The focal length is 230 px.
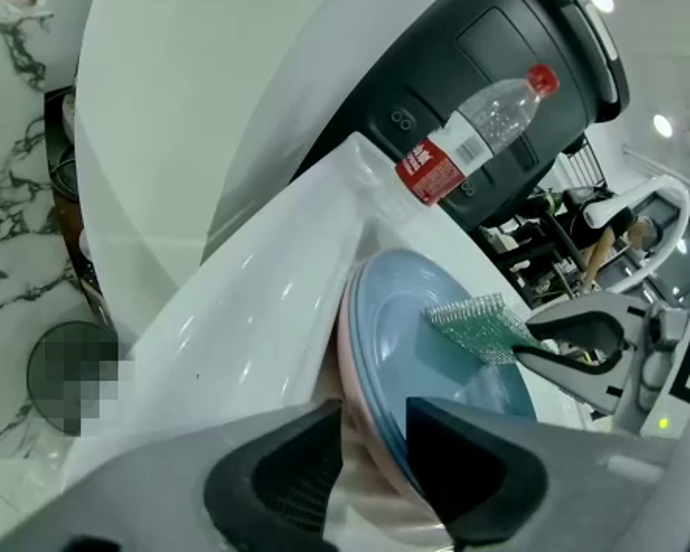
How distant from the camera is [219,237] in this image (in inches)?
9.46

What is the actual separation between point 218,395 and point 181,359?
0.058ft

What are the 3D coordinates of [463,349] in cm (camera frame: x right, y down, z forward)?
(10.9, 6.7, 19.3)

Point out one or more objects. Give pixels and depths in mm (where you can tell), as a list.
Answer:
- round blue plate (420, 358): 157 mm
- black rounded appliance (530, 62)
- green glittery mesh scrubber (474, 328)

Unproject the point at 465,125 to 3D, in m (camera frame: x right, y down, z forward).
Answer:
(0.110, -0.145, 0.184)

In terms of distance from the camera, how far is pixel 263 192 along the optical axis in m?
0.289

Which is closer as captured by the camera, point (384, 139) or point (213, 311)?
point (213, 311)

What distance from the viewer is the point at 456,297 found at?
0.208m

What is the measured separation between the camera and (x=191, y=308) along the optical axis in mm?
77

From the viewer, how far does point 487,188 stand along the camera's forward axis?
1.707 ft

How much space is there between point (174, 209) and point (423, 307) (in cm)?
23.3

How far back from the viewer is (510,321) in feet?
0.549

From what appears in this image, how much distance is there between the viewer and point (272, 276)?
113 mm

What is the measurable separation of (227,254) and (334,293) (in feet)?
0.221

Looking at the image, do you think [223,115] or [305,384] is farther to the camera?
[223,115]

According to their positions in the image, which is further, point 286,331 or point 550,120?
point 550,120

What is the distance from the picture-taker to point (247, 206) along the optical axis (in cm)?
26.7

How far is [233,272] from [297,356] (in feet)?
0.153
